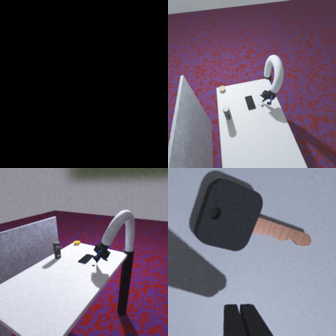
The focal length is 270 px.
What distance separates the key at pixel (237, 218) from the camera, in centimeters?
approx. 9.0 centimetres
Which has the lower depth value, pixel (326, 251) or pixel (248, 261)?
pixel (248, 261)
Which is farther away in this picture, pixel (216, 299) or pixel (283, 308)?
pixel (283, 308)
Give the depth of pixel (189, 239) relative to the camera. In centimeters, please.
approx. 8.6 centimetres
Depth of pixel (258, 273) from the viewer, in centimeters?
approx. 10.9 centimetres
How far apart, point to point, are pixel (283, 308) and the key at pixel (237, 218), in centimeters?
approx. 5.6 centimetres
